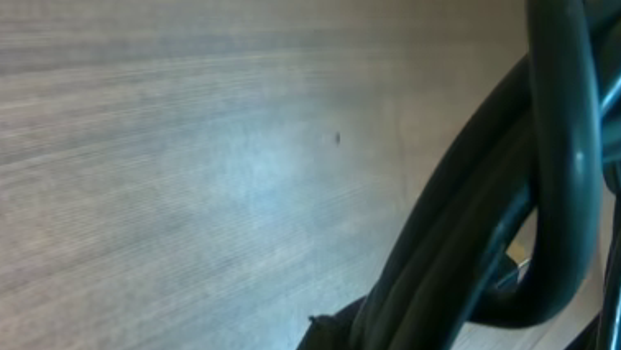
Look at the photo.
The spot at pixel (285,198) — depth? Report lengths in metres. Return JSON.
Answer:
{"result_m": 0.387}
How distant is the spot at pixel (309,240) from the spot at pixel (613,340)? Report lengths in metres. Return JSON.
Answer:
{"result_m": 0.292}
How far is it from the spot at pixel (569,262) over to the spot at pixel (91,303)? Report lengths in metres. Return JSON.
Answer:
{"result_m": 0.279}
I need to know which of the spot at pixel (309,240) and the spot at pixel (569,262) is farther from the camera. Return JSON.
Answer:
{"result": "spot at pixel (309,240)"}
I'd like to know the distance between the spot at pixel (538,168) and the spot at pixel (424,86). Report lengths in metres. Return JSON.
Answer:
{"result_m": 0.447}
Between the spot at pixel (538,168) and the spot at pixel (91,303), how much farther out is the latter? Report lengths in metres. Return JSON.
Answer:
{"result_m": 0.229}
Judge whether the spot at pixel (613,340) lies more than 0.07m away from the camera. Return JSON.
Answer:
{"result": true}
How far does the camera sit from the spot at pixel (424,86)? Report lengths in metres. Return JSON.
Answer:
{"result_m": 0.501}
